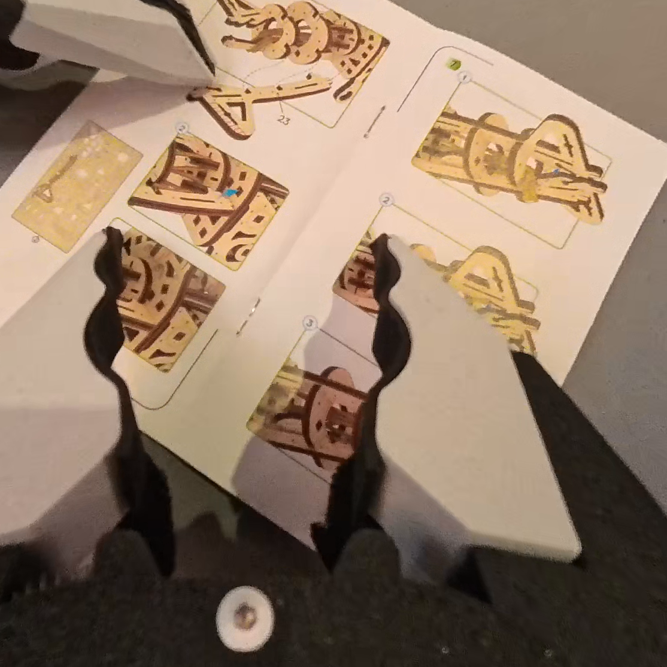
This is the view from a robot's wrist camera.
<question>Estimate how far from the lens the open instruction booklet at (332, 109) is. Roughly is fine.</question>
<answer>Around 6 inches</answer>
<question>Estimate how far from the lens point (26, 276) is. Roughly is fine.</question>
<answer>Around 5 inches</answer>
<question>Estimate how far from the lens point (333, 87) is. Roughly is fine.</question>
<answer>Around 6 inches</answer>
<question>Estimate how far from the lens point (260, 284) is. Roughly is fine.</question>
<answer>Around 6 inches</answer>
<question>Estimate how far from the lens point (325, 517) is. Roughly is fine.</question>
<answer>Around 6 inches</answer>
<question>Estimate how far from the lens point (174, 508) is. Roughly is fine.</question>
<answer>Around 5 inches</answer>
